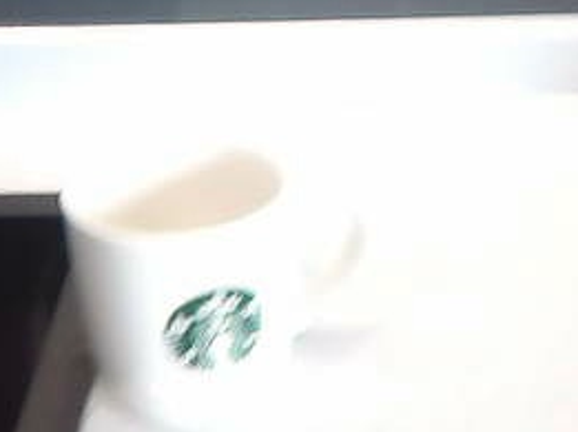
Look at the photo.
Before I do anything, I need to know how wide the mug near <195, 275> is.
Looks like 10.6 centimeters.
